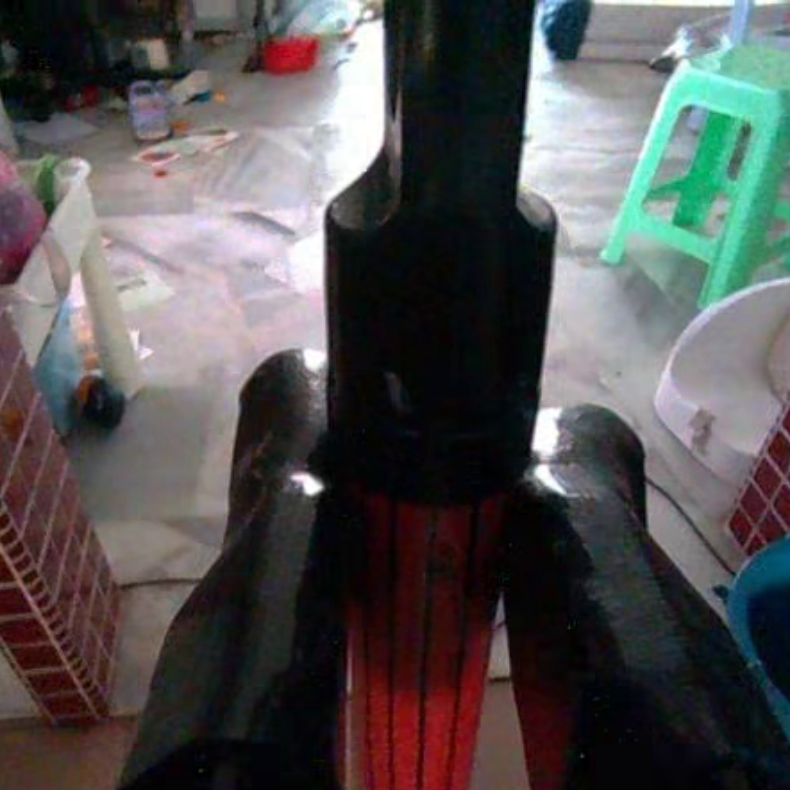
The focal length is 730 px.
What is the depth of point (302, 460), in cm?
8.0
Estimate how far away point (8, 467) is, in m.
0.628
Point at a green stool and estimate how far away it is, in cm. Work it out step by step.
Pixel: (769, 90)
Edge pixels: (703, 259), (782, 53)
Apparent size = √((782 - 703)² + (259 - 53)²) = 221 px
Real size ≈ 39.1 cm
Distance = focal length · real size / apparent size = 730 · 39.1 / 221 = 129.2 cm
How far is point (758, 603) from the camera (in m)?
0.734
